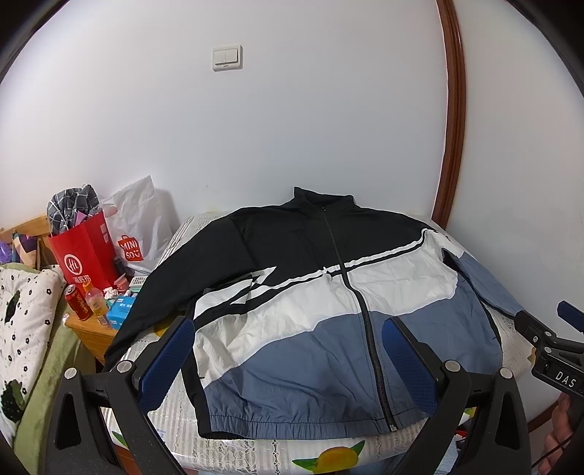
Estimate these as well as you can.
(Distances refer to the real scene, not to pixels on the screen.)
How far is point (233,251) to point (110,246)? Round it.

50cm

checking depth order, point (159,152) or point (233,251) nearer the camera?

point (233,251)

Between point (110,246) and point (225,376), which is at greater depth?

point (110,246)

